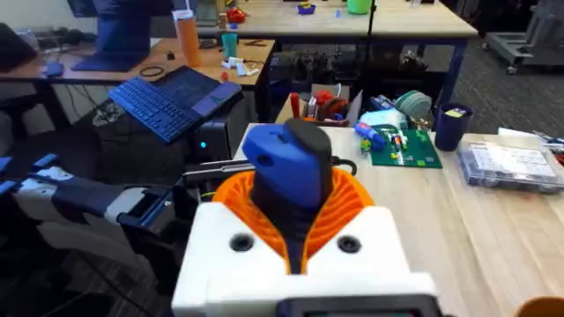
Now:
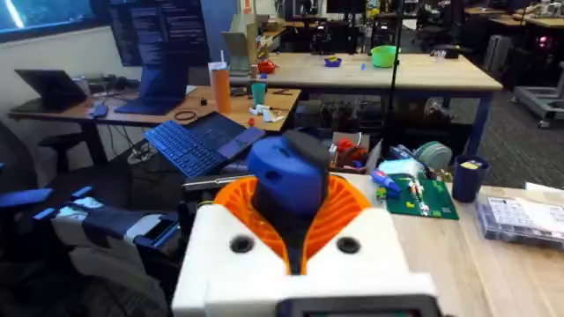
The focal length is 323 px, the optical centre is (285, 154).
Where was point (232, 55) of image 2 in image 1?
[198, 2]
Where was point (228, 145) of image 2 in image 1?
[203, 102]
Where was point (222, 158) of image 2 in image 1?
[197, 116]
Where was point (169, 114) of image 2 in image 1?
[134, 70]
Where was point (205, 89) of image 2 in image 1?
[172, 41]
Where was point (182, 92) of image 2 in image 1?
[146, 46]
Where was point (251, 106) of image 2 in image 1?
[223, 60]
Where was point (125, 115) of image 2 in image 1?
[84, 73]
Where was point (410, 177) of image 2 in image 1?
[393, 128]
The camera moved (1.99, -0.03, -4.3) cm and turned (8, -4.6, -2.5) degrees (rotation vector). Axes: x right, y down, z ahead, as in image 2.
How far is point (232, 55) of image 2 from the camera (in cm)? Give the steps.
In image 1: (198, 2)
Lens distortion: small
Corrected for the turn = (198, 2) rotated by (-8, 4.6, 2.5) degrees = (234, 53)
Shift in x = 234 - 232 = 2 px, too small to triangulate
Depth by eye ~ 238.4 cm
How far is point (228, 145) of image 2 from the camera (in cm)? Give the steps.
In image 1: (203, 102)
Lens distortion: small
Corrected for the turn = (203, 102) rotated by (-8, 4.6, 2.5) degrees = (232, 145)
Shift in x = 232 - 228 = 4 px, too small to triangulate
Depth by eye ~ 112.0 cm
